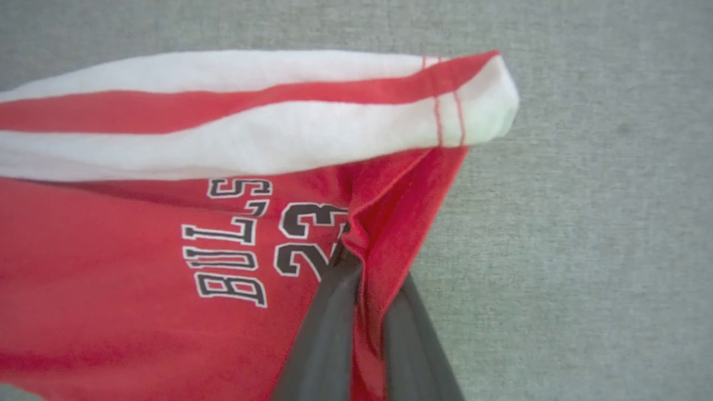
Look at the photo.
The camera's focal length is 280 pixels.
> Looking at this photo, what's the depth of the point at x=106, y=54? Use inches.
4.7 inches
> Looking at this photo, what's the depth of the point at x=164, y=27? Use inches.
4.6 inches
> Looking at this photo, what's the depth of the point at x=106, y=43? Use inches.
4.7 inches
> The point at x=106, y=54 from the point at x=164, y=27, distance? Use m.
0.032 meters
